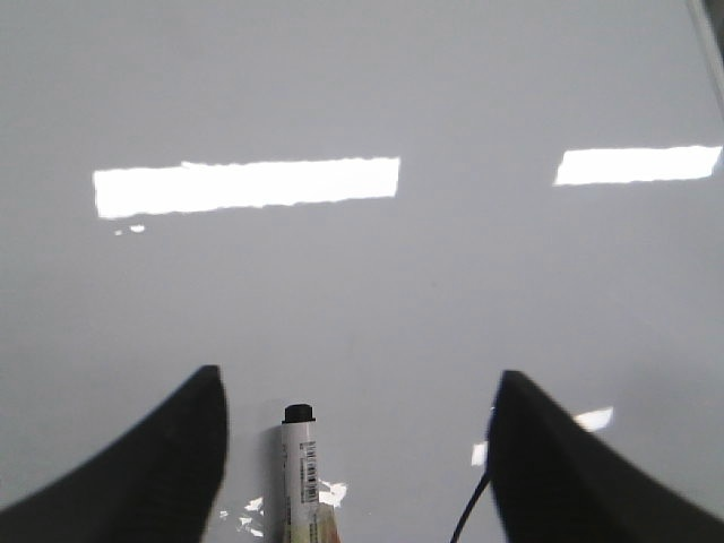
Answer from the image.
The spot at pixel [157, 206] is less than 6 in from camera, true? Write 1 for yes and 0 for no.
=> 0
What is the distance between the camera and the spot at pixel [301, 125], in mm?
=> about 321 mm
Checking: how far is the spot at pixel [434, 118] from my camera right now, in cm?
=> about 36 cm
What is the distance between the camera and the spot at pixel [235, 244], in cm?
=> about 29 cm
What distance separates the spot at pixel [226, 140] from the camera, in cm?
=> about 30 cm
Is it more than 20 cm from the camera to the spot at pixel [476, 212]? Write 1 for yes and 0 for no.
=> 1
